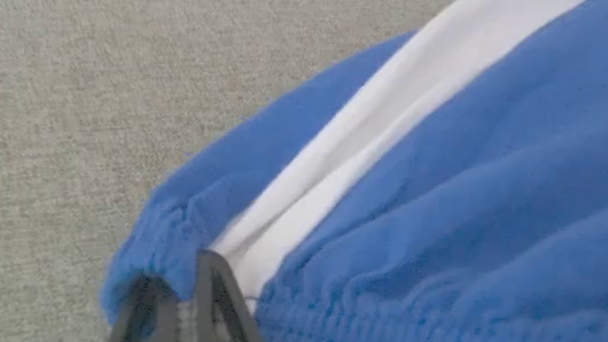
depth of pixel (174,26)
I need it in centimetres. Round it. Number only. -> 18
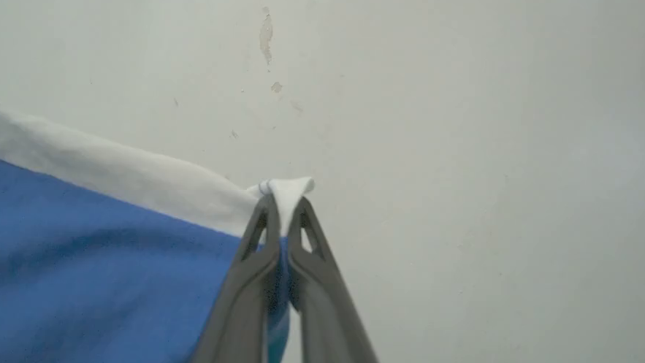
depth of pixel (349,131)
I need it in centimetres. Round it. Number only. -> 53
